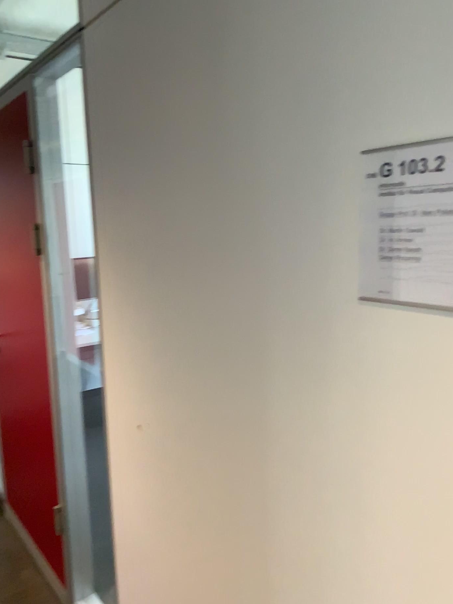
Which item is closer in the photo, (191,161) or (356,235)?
(356,235)

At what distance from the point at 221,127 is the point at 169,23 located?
30cm

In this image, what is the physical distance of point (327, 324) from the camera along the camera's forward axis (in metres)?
0.83

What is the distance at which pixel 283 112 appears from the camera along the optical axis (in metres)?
0.86

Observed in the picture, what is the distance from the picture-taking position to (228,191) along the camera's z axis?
1.00m

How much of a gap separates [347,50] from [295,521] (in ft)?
2.59

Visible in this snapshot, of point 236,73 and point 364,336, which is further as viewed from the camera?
point 236,73

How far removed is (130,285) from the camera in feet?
4.52

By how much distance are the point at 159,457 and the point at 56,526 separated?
1.11 m

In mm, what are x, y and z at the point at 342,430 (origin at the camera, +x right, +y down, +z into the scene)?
(184, 204, 836)

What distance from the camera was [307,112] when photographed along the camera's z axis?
82 centimetres

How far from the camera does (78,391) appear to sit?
2047 millimetres

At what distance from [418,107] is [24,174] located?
1.85 m

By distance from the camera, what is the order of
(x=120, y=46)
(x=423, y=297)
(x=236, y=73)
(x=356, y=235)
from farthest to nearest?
1. (x=120, y=46)
2. (x=236, y=73)
3. (x=356, y=235)
4. (x=423, y=297)

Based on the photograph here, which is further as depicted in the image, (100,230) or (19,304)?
(19,304)

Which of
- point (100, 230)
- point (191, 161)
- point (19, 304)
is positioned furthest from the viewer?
point (19, 304)

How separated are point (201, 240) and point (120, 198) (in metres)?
0.38

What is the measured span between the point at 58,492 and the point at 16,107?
62.0 inches

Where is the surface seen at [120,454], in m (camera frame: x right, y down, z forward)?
(-0.32, 0.46, 1.57)

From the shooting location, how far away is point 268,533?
103 centimetres

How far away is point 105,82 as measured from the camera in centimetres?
136

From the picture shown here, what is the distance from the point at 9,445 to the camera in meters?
2.74

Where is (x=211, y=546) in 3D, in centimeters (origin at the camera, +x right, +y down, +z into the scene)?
(-3, 56, 121)
